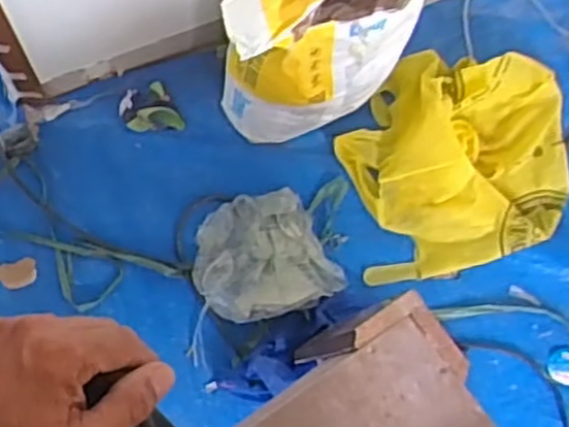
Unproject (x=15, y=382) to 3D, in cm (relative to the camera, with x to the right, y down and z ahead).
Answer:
(-14.2, 8.9, 39.0)

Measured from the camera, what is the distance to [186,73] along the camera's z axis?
155.1cm

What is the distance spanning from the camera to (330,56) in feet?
4.141

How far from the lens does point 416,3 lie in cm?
125.0

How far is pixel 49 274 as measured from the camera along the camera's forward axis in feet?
4.793

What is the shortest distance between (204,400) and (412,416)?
0.628 metres

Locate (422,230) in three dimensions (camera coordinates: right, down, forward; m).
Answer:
(0.231, 0.036, 1.499)

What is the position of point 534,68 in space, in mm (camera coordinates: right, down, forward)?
(415, -246, 1537)

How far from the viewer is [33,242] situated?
146.6 cm

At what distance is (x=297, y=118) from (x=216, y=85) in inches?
8.23

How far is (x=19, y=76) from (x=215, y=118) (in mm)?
386

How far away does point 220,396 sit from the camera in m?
1.438

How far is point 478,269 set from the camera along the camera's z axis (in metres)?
1.523

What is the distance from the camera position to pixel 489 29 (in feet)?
5.457

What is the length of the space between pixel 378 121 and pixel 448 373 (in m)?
0.745

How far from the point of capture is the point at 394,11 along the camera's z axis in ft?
4.012
